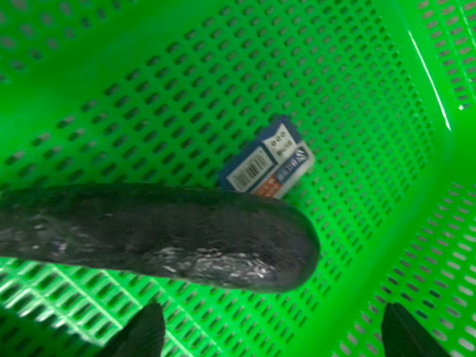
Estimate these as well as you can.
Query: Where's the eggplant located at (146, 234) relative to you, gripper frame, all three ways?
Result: Left 0.051 m, then up 0.010 m, then forward 0.026 m.
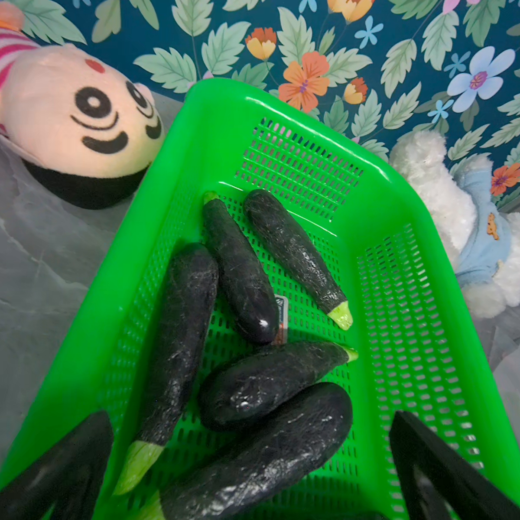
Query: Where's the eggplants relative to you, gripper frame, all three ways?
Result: Right 0.002 m, then down 0.084 m, then forward 0.042 m.
